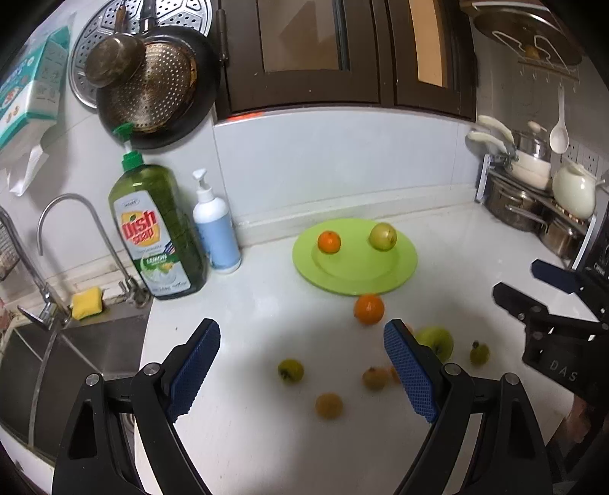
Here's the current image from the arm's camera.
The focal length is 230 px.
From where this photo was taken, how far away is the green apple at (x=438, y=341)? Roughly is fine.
about 216 mm

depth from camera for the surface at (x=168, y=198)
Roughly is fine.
about 285 mm

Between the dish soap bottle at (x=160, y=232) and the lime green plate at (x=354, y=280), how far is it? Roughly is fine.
about 303 mm

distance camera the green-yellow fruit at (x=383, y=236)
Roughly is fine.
about 392 mm

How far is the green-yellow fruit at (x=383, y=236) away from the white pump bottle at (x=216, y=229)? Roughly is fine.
about 280 mm

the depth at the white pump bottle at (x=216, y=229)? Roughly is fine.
about 350 mm

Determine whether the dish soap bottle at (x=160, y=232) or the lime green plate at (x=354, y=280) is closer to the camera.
the dish soap bottle

